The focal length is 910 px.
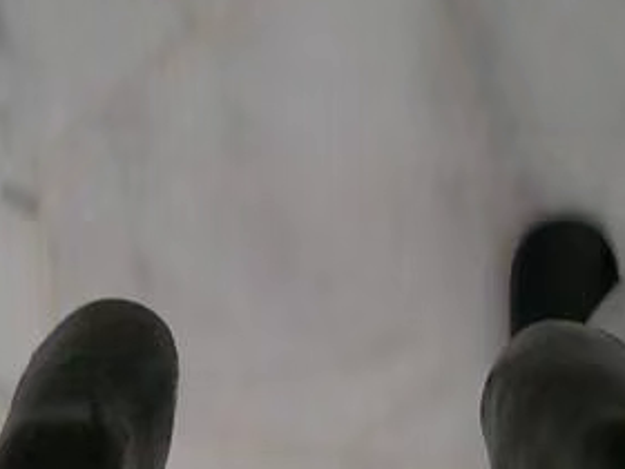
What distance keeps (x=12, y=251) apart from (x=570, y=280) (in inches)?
15.76

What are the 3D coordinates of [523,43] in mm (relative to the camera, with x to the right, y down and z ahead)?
(144, -129, 652)

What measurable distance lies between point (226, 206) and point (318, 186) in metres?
0.067

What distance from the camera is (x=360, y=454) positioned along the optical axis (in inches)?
25.27

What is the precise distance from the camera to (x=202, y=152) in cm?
66.7

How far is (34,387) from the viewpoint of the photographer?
0.084 m

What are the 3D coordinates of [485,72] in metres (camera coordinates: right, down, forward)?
(0.119, -0.110, 0.653)

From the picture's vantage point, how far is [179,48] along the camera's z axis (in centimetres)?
67.4

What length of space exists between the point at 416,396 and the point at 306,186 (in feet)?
0.550

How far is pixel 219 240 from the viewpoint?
0.661 metres

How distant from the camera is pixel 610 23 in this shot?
0.648m

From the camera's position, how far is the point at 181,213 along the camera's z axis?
2.183 ft

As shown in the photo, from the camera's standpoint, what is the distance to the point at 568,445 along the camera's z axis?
8.1 centimetres

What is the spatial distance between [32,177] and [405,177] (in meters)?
0.274

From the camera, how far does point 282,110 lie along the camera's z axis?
664 millimetres

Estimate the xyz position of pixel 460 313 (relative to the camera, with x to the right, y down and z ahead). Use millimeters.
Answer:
(103, 57, 641)

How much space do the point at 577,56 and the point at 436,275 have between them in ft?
0.580

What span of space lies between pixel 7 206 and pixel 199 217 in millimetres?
147
